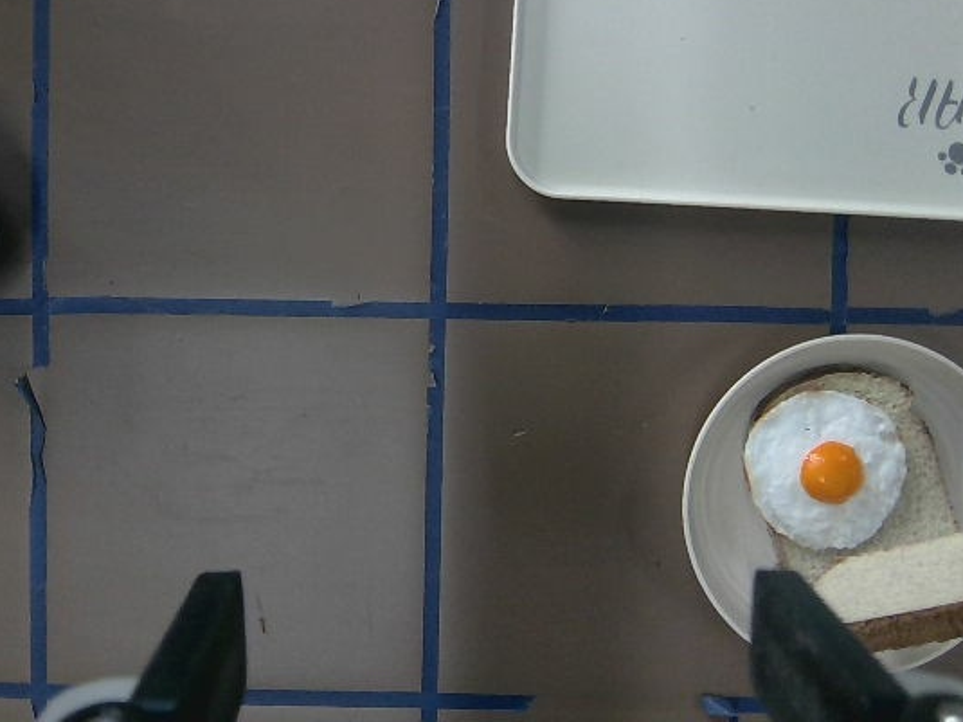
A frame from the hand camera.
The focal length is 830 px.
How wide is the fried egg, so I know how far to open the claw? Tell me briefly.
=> About 0.091 meters across.
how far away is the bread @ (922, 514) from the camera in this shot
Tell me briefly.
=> Maybe 0.484 meters.
